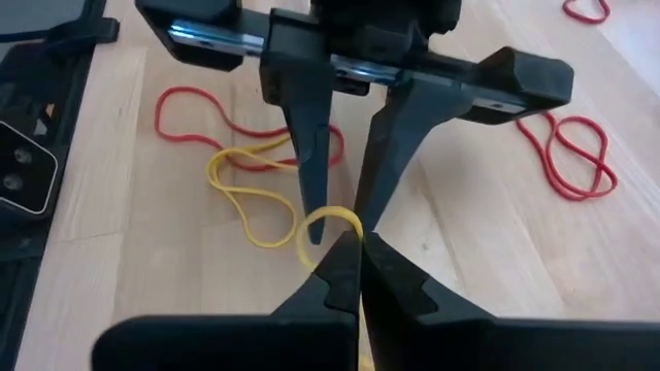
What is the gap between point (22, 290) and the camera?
0.18 metres

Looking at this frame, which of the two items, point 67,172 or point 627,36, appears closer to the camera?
point 67,172

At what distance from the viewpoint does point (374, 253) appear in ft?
0.29

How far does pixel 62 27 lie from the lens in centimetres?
28.0

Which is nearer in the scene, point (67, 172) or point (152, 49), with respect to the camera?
point (67, 172)

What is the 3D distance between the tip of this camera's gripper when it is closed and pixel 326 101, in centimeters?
6.2

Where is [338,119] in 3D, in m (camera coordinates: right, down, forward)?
(0.004, -0.048, 0.235)

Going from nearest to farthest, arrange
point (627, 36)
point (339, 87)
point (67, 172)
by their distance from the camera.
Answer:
1. point (339, 87)
2. point (67, 172)
3. point (627, 36)

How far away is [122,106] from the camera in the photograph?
0.802 ft

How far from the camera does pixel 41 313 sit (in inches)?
6.84

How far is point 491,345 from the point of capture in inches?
1.46

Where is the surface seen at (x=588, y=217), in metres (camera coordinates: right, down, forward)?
(0.151, 0.018, 0.195)

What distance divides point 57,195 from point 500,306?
0.877ft

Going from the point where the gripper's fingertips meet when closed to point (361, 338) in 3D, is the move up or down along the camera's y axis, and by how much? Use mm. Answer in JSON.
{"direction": "down", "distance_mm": 56}

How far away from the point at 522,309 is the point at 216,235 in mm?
170

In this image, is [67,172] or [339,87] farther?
[67,172]

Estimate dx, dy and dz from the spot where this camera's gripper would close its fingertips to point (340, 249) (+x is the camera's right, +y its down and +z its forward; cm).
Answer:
(-0.8, -0.2, -2.0)

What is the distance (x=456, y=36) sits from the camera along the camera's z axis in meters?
0.28

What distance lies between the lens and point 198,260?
0.613 ft

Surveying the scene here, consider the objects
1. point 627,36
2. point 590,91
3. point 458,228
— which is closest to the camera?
point 458,228

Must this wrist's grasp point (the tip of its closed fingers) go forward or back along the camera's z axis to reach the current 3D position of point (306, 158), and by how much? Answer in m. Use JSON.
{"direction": "forward", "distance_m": 0.033}

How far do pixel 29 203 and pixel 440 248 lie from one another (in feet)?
0.76

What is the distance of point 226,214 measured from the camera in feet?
0.66

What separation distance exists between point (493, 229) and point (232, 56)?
0.558 feet

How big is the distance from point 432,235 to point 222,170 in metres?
0.14

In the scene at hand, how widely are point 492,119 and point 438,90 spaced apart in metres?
0.07

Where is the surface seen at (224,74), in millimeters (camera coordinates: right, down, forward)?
(-84, -88, 259)
